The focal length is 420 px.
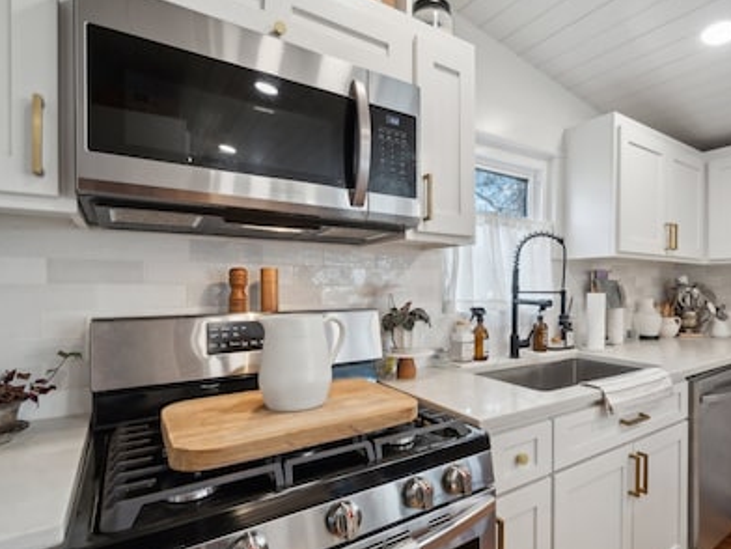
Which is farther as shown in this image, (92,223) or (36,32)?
(92,223)

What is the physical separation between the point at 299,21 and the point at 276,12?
6 centimetres

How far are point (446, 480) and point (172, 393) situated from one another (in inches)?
31.1

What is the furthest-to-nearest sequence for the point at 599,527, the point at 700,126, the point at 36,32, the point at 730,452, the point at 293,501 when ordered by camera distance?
the point at 700,126 → the point at 730,452 → the point at 599,527 → the point at 36,32 → the point at 293,501

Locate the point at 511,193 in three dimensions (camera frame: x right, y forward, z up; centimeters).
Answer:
(82, 216, 44)

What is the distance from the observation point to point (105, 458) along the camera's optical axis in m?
1.00

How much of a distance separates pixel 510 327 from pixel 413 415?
3.96ft

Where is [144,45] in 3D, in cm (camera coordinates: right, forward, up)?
(-44, 100, 48)

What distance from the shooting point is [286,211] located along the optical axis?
1.13 metres

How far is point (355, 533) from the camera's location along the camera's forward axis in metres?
0.78

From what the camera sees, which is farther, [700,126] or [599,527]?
[700,126]

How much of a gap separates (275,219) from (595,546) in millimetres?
1462

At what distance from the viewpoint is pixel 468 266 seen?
192 cm

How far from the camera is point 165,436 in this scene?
96 centimetres

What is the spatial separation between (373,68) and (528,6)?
1075 millimetres

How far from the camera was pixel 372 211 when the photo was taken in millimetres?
1220

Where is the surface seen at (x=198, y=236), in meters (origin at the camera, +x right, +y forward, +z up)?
(-0.48, 1.42, 0.11)

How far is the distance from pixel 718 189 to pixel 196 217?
295 centimetres

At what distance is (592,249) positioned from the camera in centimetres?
207

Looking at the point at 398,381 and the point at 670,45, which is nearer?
the point at 398,381

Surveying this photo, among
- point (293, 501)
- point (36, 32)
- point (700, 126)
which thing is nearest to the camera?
point (293, 501)

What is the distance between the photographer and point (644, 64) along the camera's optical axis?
1975 millimetres

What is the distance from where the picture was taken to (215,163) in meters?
1.05
